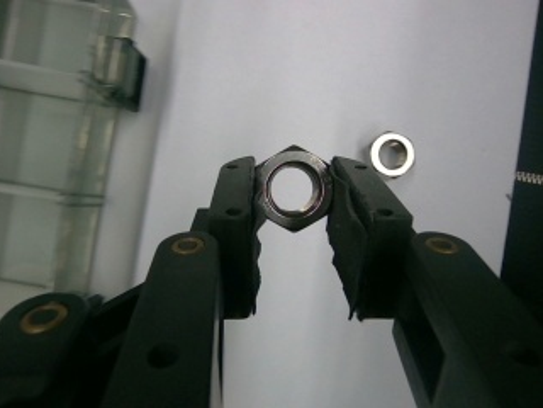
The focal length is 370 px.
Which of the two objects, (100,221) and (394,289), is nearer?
(394,289)

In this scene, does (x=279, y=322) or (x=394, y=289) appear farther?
(x=279, y=322)

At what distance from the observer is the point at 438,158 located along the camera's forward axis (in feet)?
0.620

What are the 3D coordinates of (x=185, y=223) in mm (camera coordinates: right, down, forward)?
(-43, 10, 186)

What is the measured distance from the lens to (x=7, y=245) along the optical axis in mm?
182

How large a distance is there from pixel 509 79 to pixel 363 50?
77 mm

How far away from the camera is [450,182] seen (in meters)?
0.189

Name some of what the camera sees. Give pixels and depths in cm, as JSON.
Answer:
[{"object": "steel hex nut", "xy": [296, 186], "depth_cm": 18.7}]

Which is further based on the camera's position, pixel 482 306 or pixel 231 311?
pixel 231 311

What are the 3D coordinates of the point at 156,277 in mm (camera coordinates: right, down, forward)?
(-20, 13, 65)

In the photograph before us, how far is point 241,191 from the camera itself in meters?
0.087

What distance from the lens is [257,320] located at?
0.186m

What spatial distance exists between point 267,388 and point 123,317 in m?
0.137

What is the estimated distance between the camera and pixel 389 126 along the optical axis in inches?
7.43

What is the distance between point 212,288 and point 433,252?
1.71 inches

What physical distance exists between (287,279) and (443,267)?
12.4cm

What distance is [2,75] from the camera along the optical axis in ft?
0.523

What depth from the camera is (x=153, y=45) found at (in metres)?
0.186
